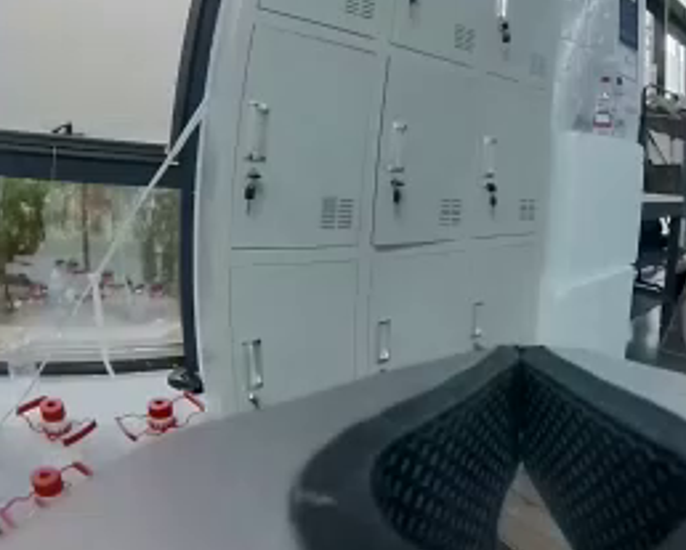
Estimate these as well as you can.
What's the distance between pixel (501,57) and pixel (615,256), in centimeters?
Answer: Straight line: 87 centimeters.
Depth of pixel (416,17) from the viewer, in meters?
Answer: Its depth is about 0.79 meters.
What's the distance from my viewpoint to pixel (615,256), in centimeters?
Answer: It's 125 centimeters away.
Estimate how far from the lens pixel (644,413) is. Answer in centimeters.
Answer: That's 7 centimeters.
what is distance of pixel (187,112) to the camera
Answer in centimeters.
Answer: Maybe 131 centimeters.
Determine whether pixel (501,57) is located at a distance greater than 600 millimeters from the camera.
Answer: Yes.
